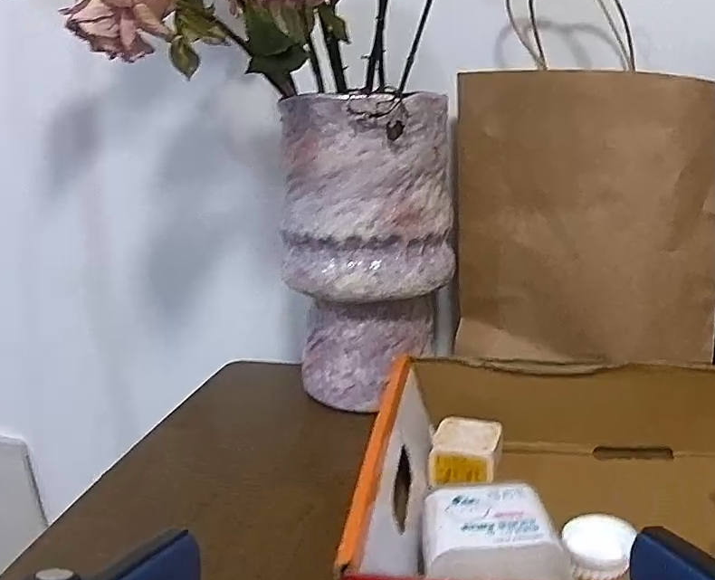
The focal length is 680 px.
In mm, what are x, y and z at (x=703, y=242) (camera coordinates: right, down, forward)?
(254, -41, 454)

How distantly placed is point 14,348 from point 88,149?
280 millimetres

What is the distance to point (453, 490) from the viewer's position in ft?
1.081

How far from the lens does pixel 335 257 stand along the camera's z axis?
47.6cm

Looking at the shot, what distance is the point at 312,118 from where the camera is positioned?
17.98 inches

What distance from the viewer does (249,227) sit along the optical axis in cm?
63.3

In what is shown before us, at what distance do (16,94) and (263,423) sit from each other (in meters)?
0.480

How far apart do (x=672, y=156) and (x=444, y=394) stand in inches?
9.53

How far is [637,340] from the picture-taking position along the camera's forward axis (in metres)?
0.476

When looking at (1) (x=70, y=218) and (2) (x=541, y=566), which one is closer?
(2) (x=541, y=566)

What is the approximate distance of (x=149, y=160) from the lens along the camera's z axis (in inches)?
25.42

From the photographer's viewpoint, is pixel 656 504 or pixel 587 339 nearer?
pixel 656 504

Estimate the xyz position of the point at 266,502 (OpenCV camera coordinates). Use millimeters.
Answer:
(-58, 130, 402)

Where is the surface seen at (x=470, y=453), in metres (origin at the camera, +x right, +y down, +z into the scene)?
(0.066, 0.096, 0.388)

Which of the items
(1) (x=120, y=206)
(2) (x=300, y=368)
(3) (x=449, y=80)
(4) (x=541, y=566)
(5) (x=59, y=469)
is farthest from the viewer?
(5) (x=59, y=469)

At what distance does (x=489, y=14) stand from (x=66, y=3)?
1.428 ft

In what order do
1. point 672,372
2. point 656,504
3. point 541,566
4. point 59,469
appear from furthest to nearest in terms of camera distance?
point 59,469, point 672,372, point 656,504, point 541,566

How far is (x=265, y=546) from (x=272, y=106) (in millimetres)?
392

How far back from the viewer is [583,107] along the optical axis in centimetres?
47.0

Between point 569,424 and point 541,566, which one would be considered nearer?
point 541,566

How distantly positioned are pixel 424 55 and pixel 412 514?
0.374 metres

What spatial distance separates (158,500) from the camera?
0.405 meters

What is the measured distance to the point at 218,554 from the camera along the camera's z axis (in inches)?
13.85
